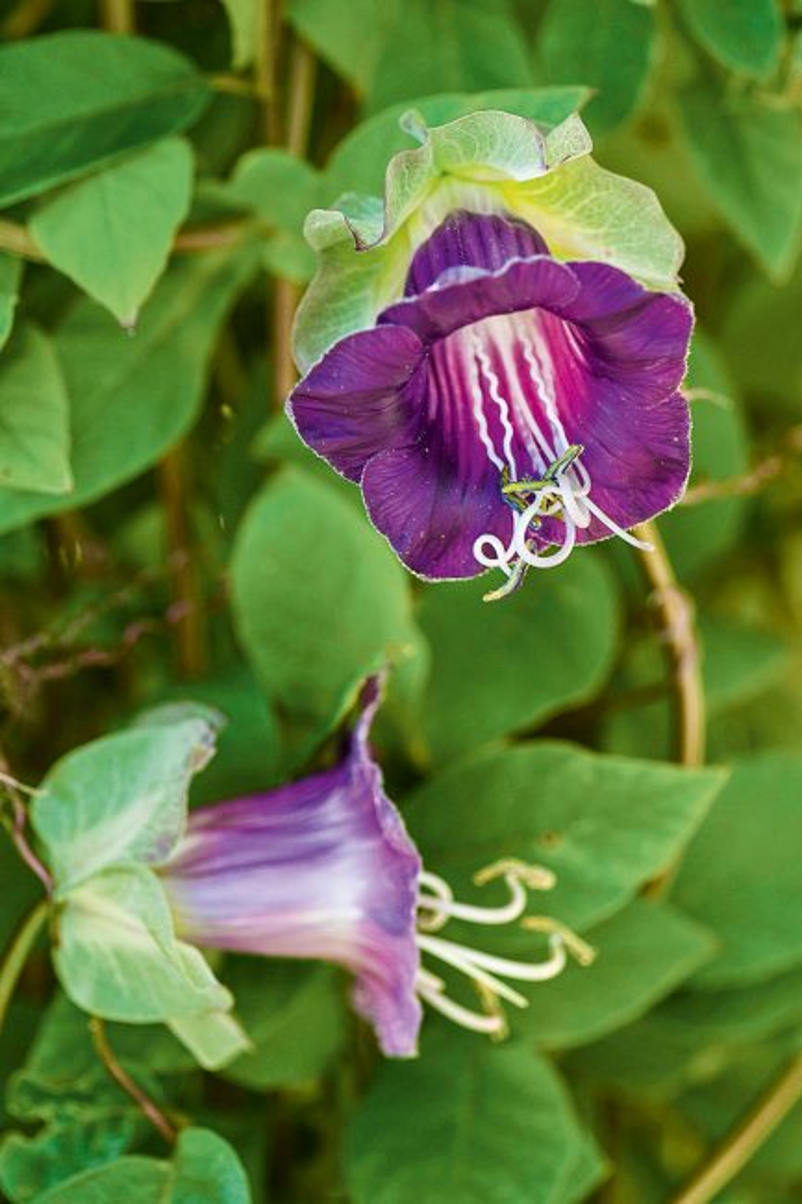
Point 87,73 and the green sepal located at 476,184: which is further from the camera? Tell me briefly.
Probably point 87,73.
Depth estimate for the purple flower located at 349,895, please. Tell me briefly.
404 millimetres from the camera.
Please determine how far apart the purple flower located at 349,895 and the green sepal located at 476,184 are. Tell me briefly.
104 millimetres or so.
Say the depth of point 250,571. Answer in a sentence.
I'd say 444 millimetres.
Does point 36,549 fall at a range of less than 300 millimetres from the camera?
nope
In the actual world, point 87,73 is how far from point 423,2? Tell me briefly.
Somewhere around 55 millimetres.
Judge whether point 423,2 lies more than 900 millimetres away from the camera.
nope
